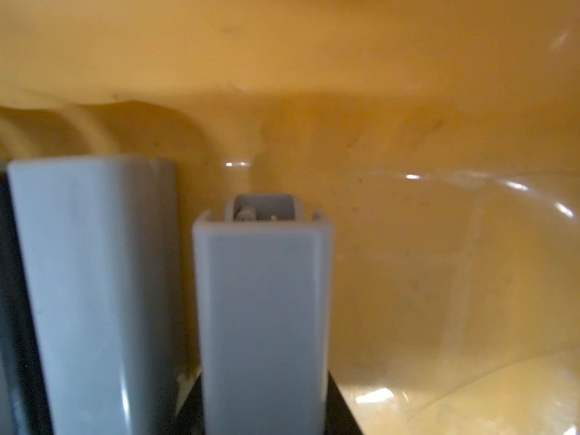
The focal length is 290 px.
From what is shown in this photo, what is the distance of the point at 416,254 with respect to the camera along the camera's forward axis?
90 mm

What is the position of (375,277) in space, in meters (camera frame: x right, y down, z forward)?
(0.026, 0.018, 0.092)

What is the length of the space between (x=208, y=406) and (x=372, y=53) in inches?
3.50

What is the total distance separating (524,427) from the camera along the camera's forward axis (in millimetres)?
98

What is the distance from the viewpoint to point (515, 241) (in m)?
0.086

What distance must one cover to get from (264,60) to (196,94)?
0.021m

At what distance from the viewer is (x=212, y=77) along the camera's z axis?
0.077 meters

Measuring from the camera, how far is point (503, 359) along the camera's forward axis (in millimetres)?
95

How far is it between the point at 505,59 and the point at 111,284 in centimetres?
10.7

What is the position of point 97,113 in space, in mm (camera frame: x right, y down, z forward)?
(-55, -28, 77)

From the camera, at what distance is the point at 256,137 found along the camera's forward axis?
0.081 meters

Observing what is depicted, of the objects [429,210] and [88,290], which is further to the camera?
[429,210]

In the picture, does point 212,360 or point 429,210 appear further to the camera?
point 429,210

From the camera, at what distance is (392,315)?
94 mm

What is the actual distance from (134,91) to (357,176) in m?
0.067

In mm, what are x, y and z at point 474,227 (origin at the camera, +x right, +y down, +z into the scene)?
(53, 3, 86)

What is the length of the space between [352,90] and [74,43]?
0.077 meters

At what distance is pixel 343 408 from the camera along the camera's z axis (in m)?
0.072

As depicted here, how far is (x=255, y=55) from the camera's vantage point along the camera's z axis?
7.6 cm

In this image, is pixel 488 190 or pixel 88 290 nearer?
pixel 88 290

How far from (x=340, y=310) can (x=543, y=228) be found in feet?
0.196
